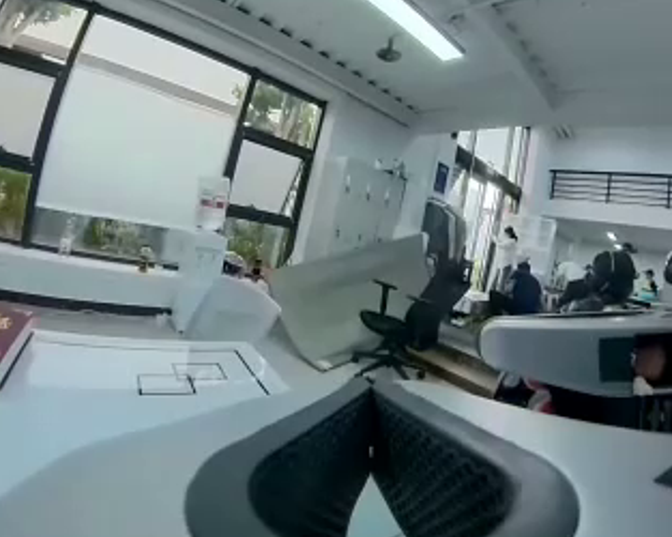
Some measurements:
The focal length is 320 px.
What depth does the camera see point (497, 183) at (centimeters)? About 483.5 centimeters from the camera.
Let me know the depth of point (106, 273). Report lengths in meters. Maybe 2.491 meters.
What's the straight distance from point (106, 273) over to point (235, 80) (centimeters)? They're about 225.8 centimeters apart.
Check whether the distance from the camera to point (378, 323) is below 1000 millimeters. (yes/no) no
